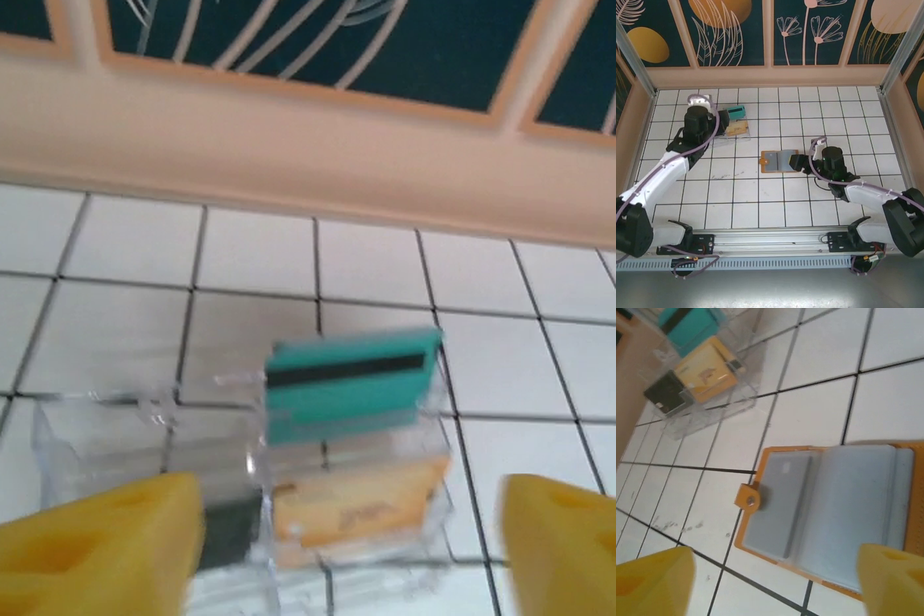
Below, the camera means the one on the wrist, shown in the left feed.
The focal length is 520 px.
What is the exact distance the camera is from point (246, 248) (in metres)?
0.451

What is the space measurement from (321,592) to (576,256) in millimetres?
405

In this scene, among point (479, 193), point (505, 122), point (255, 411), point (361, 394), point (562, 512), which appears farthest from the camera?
point (479, 193)

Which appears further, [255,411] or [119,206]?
[119,206]

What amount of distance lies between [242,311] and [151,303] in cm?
6.7

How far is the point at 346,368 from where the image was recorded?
259mm

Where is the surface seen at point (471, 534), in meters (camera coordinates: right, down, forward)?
(0.104, 0.144, 0.323)

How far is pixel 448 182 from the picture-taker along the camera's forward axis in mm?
492

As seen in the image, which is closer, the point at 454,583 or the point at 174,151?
the point at 454,583

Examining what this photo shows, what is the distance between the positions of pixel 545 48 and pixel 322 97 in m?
0.180

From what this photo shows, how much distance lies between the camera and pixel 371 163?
1.566ft

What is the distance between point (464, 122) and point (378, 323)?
19.3cm

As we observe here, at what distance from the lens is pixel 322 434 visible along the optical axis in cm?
27.2

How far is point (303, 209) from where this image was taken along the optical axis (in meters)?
0.493

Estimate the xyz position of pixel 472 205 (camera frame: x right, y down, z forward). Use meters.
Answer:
(0.165, -0.103, 0.511)

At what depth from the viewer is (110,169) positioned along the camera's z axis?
0.479 metres

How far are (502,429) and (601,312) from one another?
18.0 centimetres

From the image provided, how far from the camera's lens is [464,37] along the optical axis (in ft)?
1.284

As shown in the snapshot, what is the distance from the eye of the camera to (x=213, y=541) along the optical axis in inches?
9.81

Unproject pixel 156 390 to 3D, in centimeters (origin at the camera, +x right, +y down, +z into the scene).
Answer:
(-10.1, 5.5, 35.6)

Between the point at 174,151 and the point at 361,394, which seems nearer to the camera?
the point at 361,394

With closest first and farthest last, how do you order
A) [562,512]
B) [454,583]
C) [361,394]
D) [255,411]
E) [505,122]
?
[562,512] → [361,394] → [454,583] → [255,411] → [505,122]

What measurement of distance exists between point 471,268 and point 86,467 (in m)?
0.351
